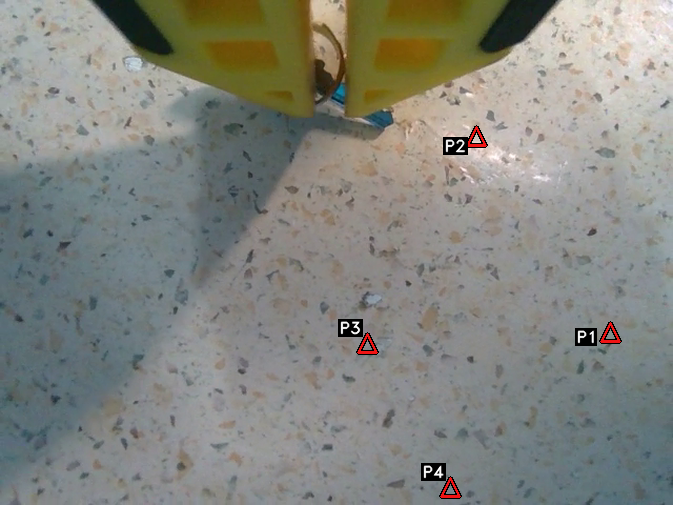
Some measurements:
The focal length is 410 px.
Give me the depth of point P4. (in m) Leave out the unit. 0.092
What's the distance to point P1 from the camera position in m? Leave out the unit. 0.095
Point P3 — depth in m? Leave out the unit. 0.095
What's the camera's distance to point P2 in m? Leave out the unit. 0.099
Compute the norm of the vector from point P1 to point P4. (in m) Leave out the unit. 0.051
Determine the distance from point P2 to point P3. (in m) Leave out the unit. 0.056
